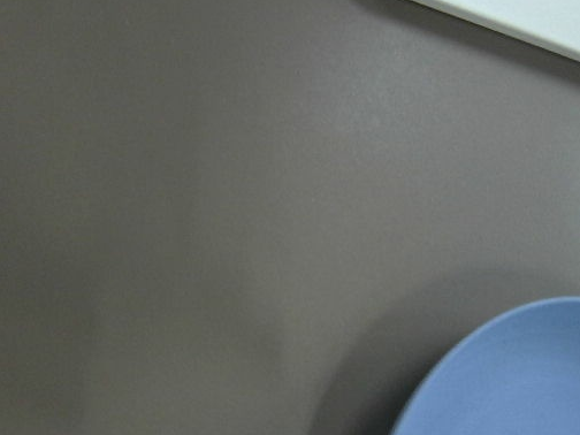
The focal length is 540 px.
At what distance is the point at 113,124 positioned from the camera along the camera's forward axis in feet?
0.721

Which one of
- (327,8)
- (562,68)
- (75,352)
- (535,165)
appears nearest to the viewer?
(75,352)

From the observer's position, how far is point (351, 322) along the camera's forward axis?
0.232 m

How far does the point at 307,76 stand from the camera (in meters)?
0.252

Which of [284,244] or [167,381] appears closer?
[167,381]

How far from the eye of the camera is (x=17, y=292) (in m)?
0.196

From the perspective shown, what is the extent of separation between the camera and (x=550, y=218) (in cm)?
27.9

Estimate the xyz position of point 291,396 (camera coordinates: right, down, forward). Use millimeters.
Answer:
(1, 74, 218)

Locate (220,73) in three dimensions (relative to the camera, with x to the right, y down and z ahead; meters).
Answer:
(-0.030, -0.063, 0.239)

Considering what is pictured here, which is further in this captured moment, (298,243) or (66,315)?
(298,243)

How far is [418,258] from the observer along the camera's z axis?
0.818 feet

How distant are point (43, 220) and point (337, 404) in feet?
0.452

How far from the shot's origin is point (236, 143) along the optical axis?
23.4 cm

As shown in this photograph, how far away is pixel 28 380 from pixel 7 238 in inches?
2.03

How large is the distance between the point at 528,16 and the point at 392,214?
0.476 feet

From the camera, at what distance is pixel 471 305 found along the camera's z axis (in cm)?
25.3

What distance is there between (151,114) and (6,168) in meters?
0.058

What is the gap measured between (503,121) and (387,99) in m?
0.069

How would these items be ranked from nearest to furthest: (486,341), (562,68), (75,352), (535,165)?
(75,352)
(486,341)
(535,165)
(562,68)

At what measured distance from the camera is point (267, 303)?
0.732ft

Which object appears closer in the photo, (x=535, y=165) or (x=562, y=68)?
(x=535, y=165)

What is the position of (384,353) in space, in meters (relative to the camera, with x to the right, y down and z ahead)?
(0.042, 0.060, 0.234)

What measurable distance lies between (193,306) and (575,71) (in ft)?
0.834
